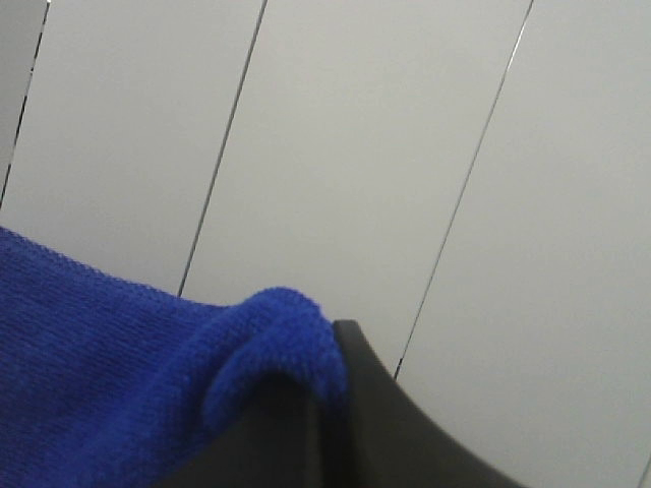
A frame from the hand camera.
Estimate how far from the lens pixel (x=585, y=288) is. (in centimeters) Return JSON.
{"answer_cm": 60.3}
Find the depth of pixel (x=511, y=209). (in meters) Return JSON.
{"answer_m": 0.607}
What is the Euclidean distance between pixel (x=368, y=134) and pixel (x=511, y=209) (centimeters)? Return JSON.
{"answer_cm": 19.2}
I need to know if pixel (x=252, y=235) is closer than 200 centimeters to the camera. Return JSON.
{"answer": true}
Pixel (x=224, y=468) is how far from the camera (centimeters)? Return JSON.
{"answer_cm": 6.3}
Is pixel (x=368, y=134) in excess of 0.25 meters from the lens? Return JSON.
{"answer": true}
